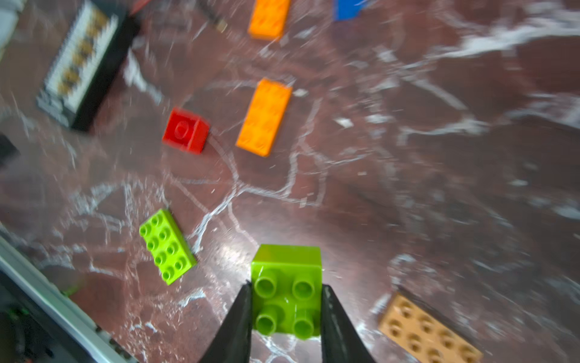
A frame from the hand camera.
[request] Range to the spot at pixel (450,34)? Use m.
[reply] The depth is 0.178 m.
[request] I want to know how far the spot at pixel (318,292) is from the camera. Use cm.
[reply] Around 8.7 cm.
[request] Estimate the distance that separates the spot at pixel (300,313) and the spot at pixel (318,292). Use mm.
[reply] Around 11 mm.
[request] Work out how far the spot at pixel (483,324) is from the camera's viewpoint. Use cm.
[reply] Roughly 15.8 cm.
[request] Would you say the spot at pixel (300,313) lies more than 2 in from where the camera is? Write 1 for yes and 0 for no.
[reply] 1
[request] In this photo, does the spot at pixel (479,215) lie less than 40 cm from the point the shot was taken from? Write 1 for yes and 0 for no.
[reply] 1
